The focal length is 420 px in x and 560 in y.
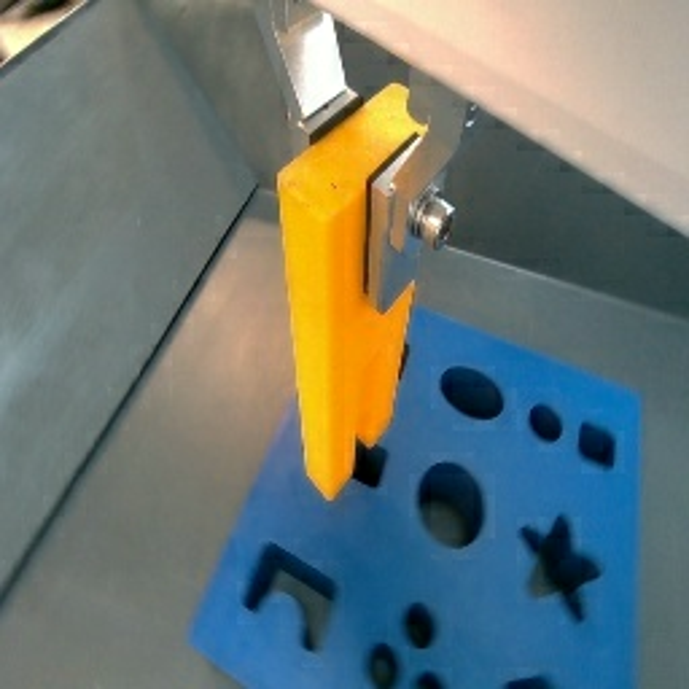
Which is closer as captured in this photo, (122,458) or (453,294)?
(122,458)

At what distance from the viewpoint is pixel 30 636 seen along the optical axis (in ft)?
0.936

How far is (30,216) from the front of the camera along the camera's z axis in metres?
0.344

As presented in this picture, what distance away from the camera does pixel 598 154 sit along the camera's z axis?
64 mm

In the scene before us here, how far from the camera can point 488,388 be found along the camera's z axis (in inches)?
12.20

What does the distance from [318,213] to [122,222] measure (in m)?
0.341

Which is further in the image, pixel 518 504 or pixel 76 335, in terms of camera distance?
pixel 76 335

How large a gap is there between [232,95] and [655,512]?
47.9cm

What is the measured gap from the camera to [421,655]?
0.227m

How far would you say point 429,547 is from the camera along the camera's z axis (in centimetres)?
25.2

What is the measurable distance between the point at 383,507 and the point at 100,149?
0.350 metres

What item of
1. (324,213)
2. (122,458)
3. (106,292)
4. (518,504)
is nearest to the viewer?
(324,213)

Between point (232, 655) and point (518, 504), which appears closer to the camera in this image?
point (232, 655)

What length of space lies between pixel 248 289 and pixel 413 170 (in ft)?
1.078

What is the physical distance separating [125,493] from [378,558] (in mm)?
207

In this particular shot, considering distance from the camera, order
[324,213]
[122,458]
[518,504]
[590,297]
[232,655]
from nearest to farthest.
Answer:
[324,213], [232,655], [518,504], [122,458], [590,297]

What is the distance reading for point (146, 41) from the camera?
1.429 ft

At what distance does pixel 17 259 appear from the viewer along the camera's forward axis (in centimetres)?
33.3

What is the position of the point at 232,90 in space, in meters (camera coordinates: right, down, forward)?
(-0.112, -0.206, 0.451)

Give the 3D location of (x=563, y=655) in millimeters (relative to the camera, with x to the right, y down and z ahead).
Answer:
(122, 125, 223)

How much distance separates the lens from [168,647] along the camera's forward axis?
27.9cm

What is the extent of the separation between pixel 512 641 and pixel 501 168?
294 millimetres

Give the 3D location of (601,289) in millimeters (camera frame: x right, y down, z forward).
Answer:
(252, -39, 396)
